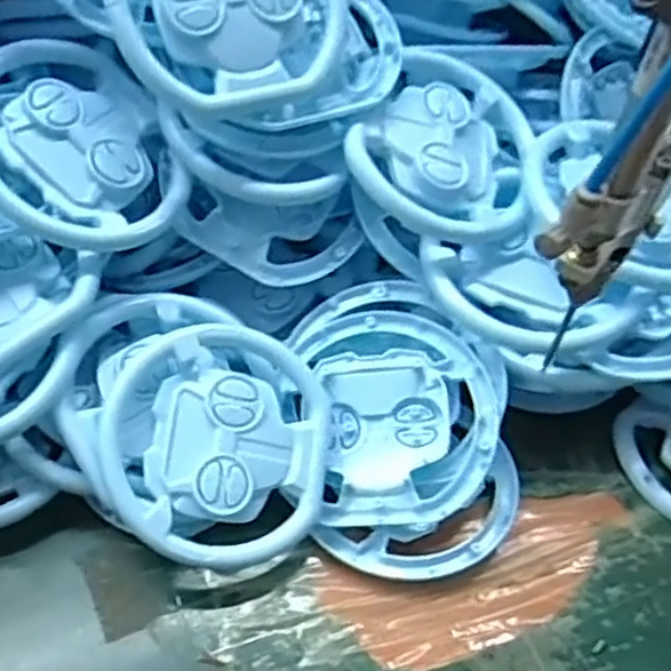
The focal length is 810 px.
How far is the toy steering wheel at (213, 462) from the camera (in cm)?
35.6
